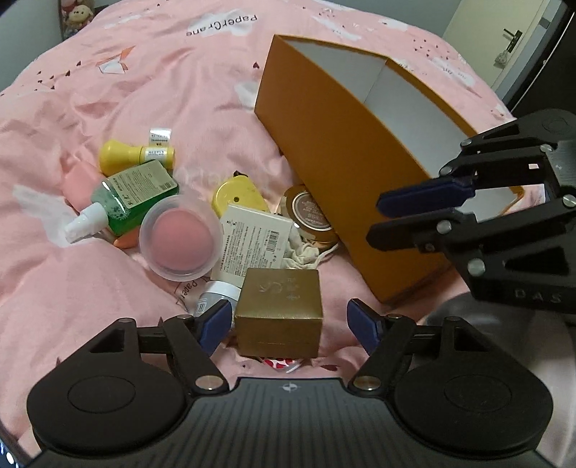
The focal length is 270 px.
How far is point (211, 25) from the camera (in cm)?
44.7
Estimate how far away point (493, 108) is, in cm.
65.4
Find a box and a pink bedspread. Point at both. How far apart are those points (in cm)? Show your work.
Box: at (279, 309), depth: about 16.8 cm
Pink bedspread: at (183, 65), depth: about 30.8 cm
Difference in the image plane: about 33.2 cm
Depth difference = 30.8 - 16.8 = 14.0 cm
Straight-line distance = sqrt(difference in the image plane^2 + depth difference^2) = sqrt(33.2^2 + 14.0^2) = 36.0 cm
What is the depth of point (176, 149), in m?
0.25
